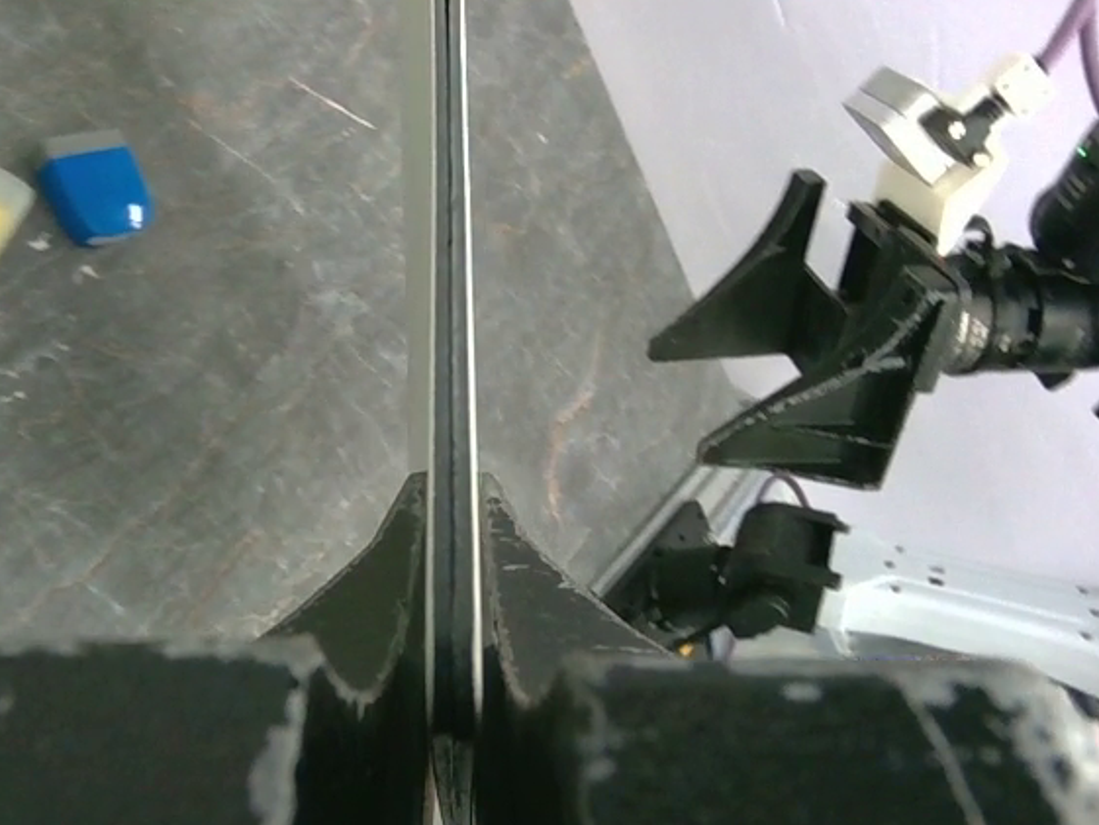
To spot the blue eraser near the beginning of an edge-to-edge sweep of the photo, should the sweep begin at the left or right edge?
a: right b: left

b

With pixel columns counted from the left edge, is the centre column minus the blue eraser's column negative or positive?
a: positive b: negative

a

